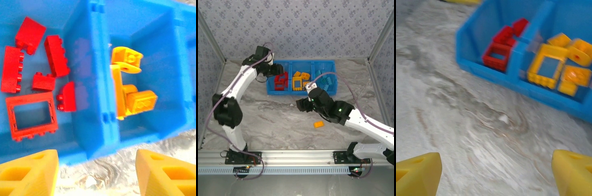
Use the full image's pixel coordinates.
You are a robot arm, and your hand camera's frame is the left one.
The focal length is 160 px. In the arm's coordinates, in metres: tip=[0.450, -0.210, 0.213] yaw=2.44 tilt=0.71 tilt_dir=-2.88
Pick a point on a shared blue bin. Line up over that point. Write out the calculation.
Shared blue bin: pixel (88, 114)
Where the gripper would land: (48, 133)
Offset right in the image ≈ 0.045 m
Offset up in the image ≈ 0.027 m
Image right, in the arm's axes = (cos(yaw), sin(yaw)) = (cos(2.44), sin(2.44)) = (-0.764, 0.645)
Image up, in the arm's axes = (-sin(yaw), cos(yaw)) = (-0.645, -0.764)
Move = offset right × image right + offset up × image up = 0.045 × (-0.764, 0.645) + 0.027 × (-0.645, -0.764) = (-0.052, 0.008) m
Target = tip + move = (0.450, -0.210) + (-0.052, 0.008) = (0.398, -0.202) m
Distance to move = √((-0.052)² + 0.008²) = 0.053 m
Lined up before moving (within 0.02 m)? 0.053 ≥ 0.02, so no
